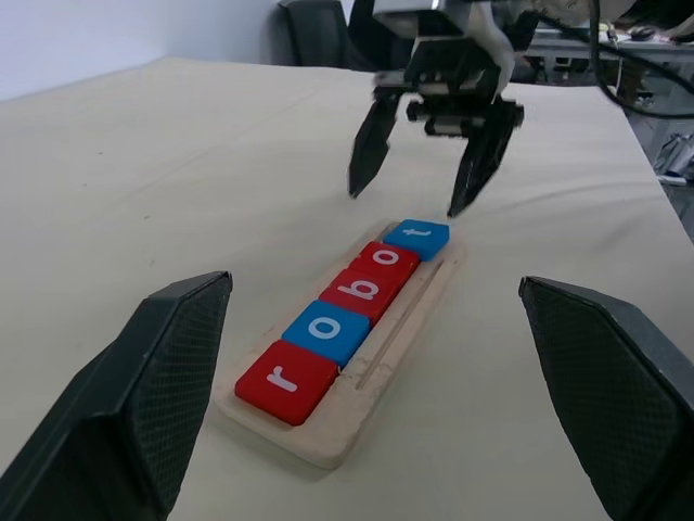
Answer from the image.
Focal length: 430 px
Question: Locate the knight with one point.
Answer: I'd need a view that shows the knight, and this one doesn't.

Question: Point to the tray.
Answer: <375, 376>

